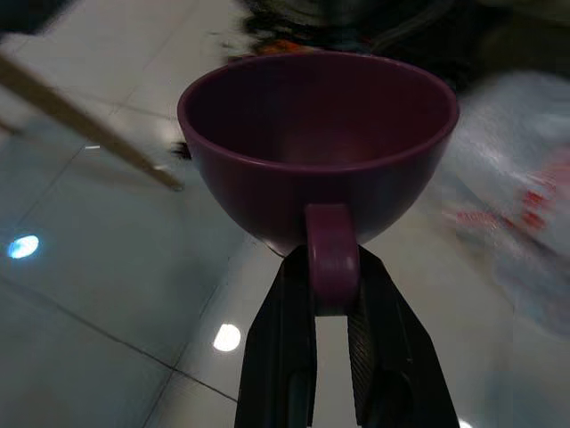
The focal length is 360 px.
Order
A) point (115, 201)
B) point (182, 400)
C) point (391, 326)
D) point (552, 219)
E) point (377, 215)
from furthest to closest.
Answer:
point (115, 201) → point (182, 400) → point (552, 219) → point (377, 215) → point (391, 326)

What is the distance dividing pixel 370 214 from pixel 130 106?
119.4 centimetres

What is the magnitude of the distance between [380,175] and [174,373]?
79.8 cm

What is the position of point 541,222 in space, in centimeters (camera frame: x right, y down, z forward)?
(39.3, 2.0, 55.6)

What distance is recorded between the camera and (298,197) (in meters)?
0.090

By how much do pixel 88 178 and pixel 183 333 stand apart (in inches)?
21.13

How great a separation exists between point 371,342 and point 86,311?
37.20 inches

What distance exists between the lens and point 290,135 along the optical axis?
6.77 inches

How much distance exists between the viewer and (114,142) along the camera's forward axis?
762mm

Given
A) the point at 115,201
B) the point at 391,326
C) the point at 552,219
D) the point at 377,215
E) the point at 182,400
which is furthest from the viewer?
the point at 115,201

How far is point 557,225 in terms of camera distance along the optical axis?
54.3 centimetres

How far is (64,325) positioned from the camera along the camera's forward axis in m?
0.849

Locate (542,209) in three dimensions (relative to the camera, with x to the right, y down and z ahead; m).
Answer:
(0.392, 0.001, 0.552)

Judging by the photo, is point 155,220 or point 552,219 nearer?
point 552,219

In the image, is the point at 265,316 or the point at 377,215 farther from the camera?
the point at 377,215

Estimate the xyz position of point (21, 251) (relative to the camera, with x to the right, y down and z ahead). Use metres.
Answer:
(-0.686, 0.111, 0.944)

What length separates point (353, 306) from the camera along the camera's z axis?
0.274 ft

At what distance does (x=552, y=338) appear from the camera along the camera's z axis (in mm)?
673

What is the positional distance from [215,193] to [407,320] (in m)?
0.068

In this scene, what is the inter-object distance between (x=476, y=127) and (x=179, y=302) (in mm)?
706

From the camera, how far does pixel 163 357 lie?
0.776 meters

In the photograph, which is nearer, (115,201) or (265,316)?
(265,316)

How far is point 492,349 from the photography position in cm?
67.9
